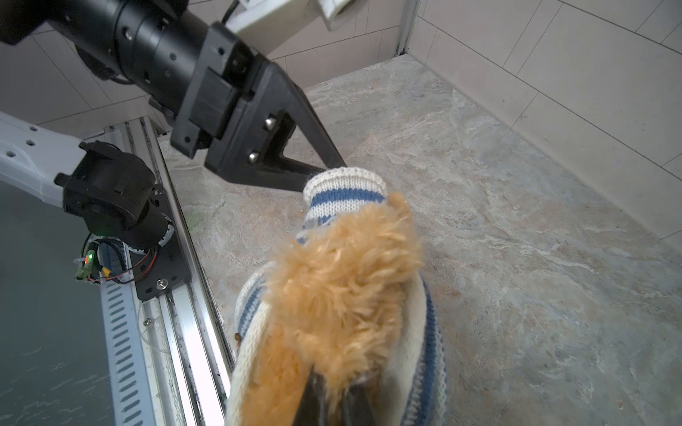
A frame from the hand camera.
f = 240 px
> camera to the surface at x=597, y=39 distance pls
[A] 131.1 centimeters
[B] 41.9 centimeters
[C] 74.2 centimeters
B
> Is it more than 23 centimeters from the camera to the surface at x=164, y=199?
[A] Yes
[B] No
A
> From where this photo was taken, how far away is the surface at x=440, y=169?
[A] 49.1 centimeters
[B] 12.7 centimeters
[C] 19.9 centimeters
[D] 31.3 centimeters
A
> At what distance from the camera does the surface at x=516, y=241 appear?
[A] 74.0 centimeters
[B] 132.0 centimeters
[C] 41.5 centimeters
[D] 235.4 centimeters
C
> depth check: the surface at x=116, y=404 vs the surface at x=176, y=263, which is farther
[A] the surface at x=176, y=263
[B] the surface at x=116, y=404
A
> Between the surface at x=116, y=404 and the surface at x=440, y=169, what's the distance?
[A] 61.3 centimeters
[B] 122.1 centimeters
A
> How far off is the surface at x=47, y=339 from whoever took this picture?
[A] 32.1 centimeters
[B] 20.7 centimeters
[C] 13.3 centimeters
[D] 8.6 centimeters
A
